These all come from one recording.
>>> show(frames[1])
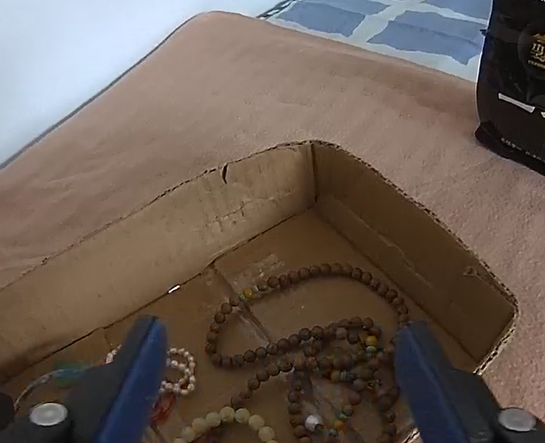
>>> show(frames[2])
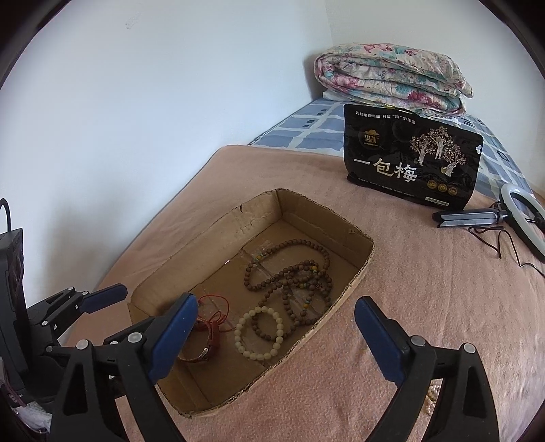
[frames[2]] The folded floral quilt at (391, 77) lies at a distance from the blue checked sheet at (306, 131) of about 20.8 inches.
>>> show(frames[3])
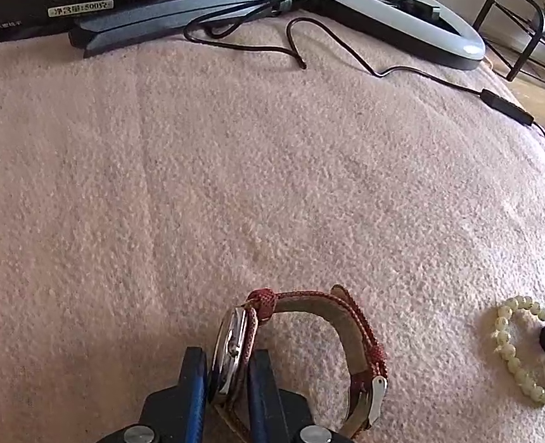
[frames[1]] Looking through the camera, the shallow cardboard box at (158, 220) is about 10.3 inches away.
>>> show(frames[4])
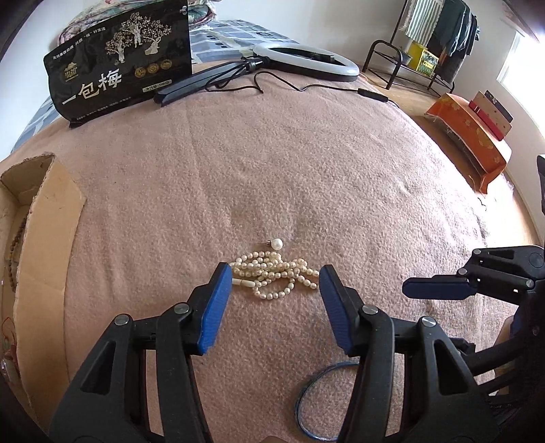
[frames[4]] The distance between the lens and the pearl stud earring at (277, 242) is 5.9 inches.
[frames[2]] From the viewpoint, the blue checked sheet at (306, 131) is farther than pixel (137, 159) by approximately 9.9 inches.
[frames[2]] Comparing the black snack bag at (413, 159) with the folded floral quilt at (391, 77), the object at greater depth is the folded floral quilt.
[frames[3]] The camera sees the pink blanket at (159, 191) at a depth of 6.5 inches.
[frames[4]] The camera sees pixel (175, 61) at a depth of 8.4 inches.
